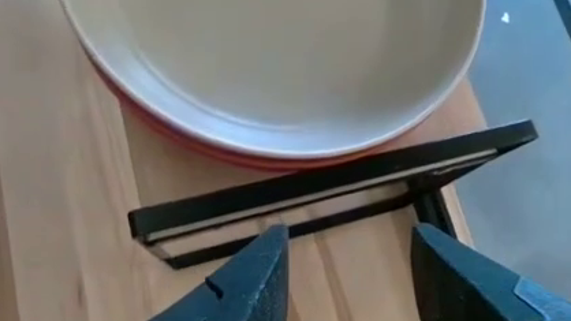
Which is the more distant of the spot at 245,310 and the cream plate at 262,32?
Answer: The cream plate at 262,32.
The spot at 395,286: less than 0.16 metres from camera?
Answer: No.
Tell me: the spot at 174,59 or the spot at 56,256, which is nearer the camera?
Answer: The spot at 174,59.
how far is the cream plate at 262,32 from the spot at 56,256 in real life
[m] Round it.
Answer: Around 0.24 metres.
